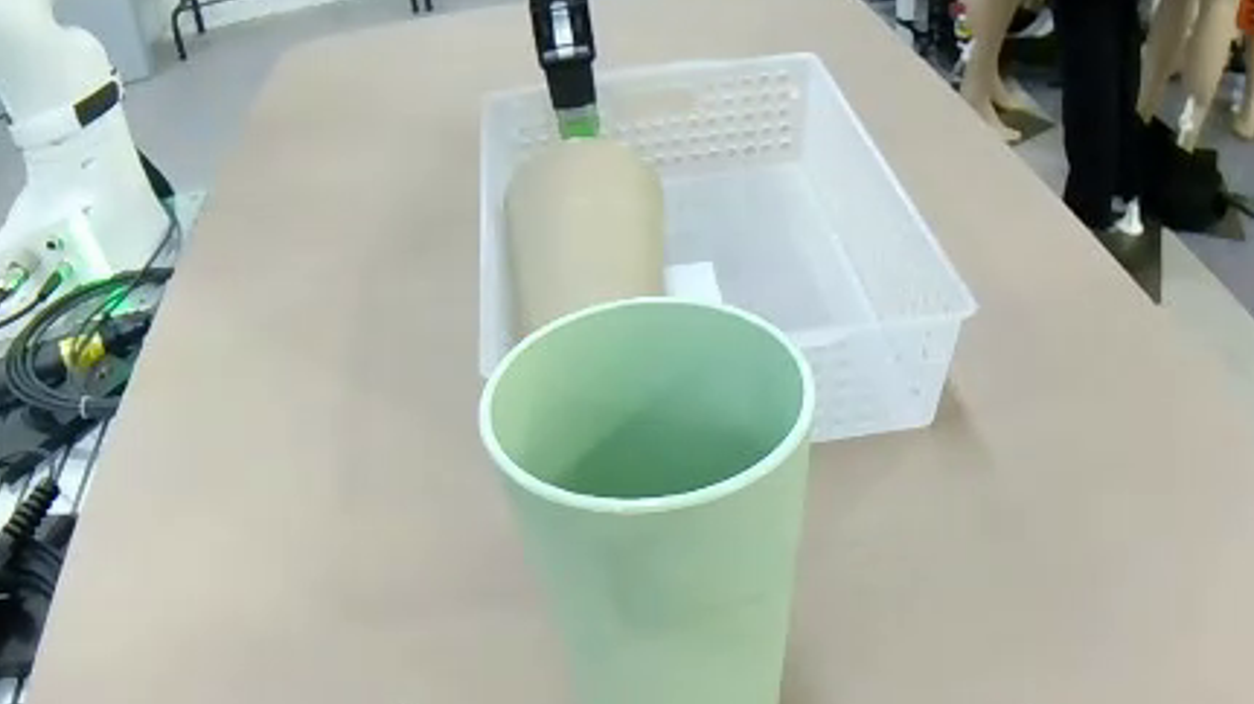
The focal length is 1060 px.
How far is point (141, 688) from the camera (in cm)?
39.4
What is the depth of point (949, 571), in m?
0.428
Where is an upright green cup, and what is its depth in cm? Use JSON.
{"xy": [653, 548], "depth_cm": 24.9}
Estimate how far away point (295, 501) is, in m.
0.477
